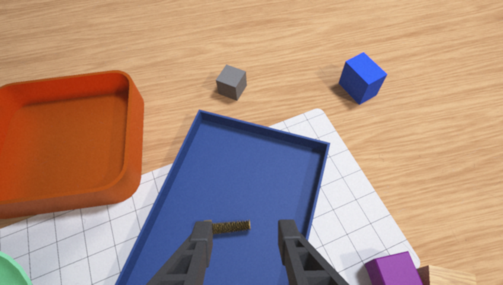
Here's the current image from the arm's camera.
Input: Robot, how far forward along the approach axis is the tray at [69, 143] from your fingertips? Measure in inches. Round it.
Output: 10 in
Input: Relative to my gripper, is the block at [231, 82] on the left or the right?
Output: Left
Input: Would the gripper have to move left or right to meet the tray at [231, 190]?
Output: Left
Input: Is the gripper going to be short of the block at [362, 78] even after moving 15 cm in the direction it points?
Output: Yes
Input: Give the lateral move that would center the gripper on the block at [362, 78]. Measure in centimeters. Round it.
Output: Right: 14 cm
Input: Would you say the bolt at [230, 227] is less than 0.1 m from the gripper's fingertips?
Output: No
